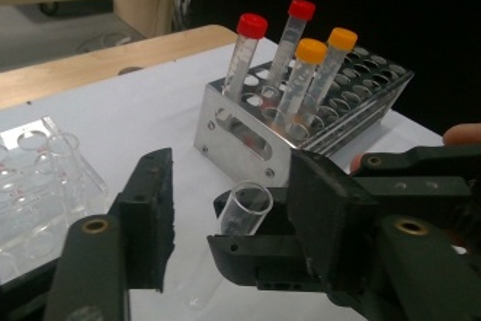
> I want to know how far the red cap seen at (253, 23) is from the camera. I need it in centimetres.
Roughly 23.1 cm.
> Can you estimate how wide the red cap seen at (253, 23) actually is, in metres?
roughly 0.019 m
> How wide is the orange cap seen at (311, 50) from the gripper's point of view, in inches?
0.8 in or so.
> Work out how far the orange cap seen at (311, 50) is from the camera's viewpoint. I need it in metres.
The camera is 0.230 m from the orange cap seen at (311, 50).
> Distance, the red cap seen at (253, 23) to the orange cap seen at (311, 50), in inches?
About 1.8 in.
